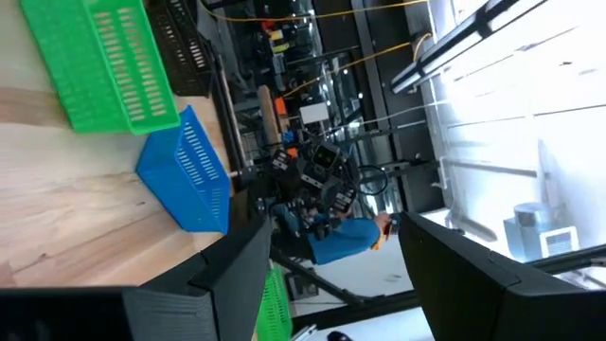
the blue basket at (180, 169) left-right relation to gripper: left
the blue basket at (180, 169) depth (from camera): 34.4 cm
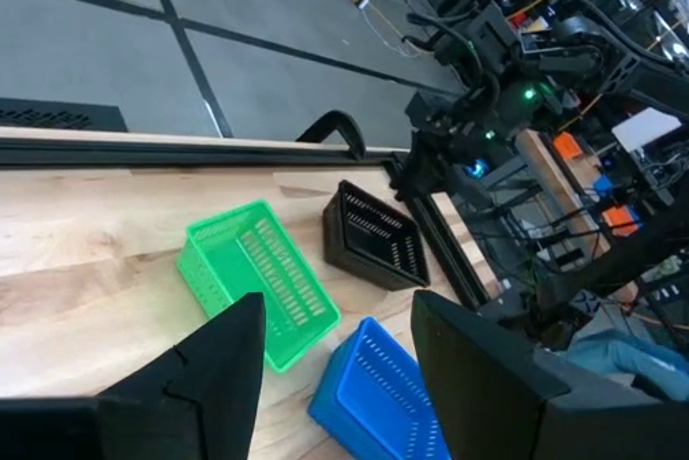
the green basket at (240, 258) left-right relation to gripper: left
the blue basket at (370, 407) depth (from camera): 48.8 cm
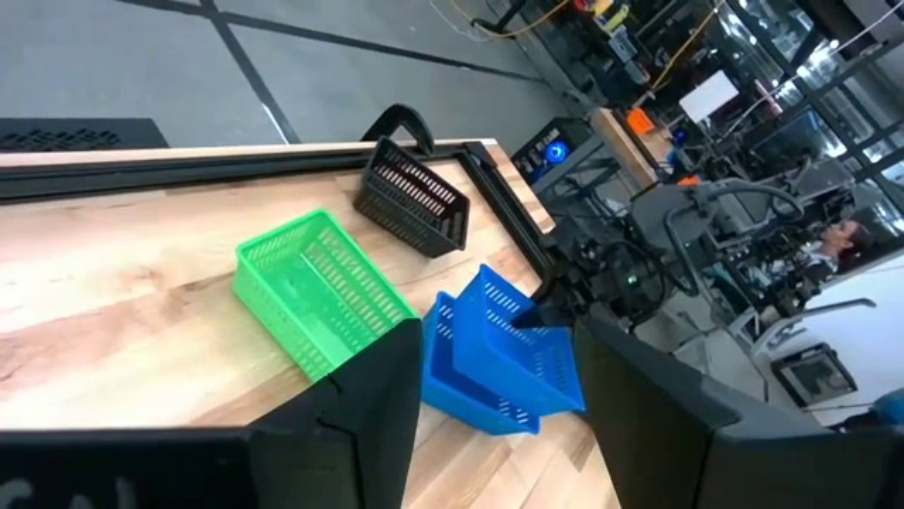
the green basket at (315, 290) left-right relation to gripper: left
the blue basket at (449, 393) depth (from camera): 45.4 cm
